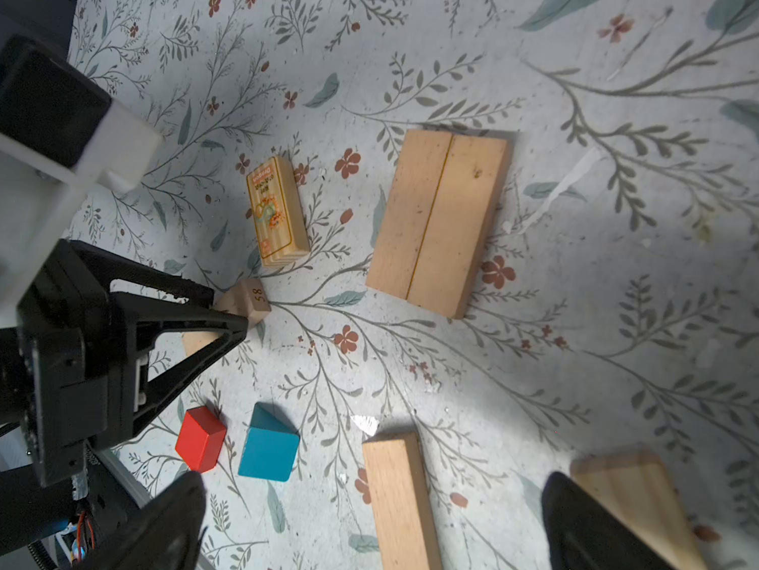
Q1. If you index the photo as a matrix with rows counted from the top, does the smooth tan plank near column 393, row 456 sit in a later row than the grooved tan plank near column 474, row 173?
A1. yes

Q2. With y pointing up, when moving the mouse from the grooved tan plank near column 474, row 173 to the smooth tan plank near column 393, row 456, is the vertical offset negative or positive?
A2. negative

